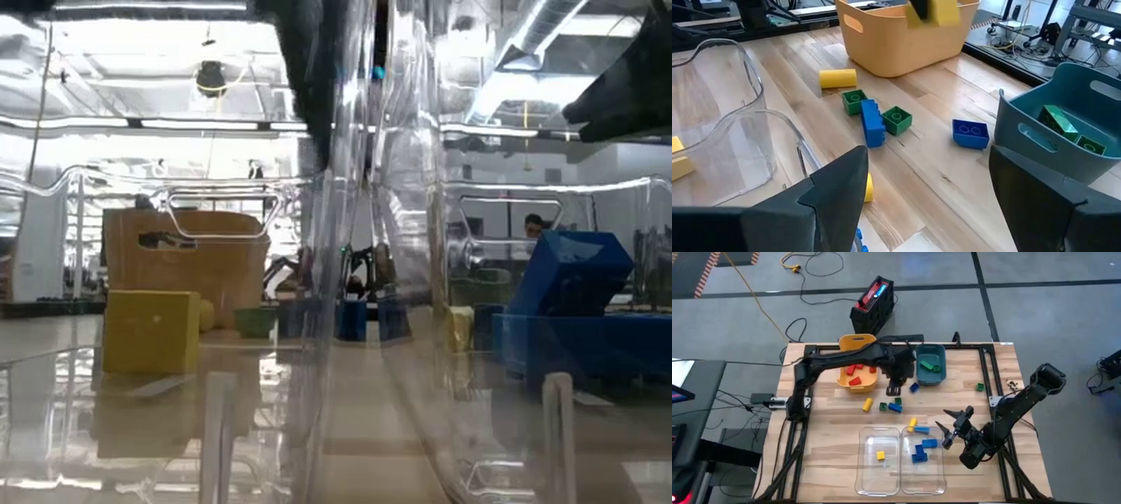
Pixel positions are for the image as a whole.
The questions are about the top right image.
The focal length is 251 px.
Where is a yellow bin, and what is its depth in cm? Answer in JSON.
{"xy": [901, 39], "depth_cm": 41.5}
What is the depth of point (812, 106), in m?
0.382
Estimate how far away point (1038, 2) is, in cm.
368.0
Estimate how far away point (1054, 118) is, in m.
0.342
